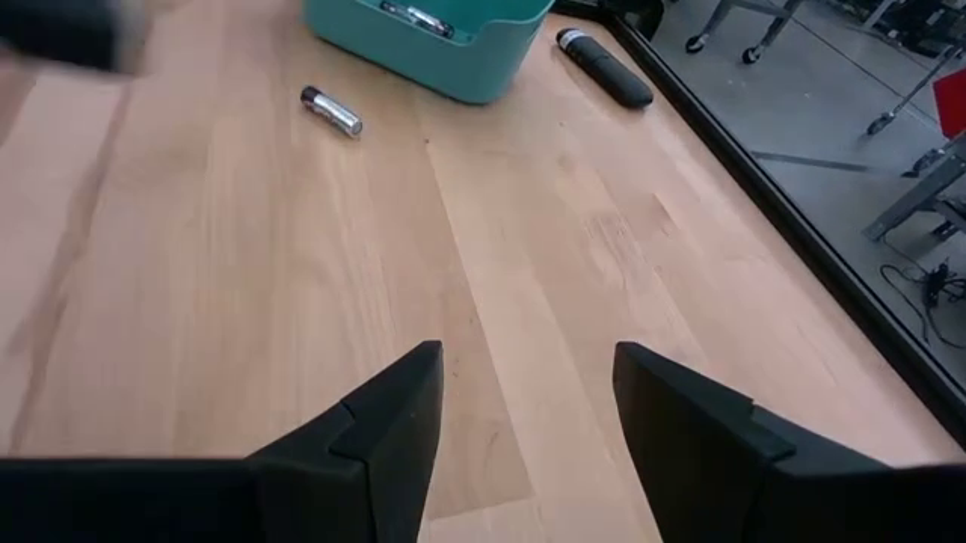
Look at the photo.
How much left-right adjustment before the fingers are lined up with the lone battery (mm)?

Left 120 mm.

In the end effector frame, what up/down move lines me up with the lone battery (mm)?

Up 43 mm.

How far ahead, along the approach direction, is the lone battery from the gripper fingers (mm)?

257 mm.

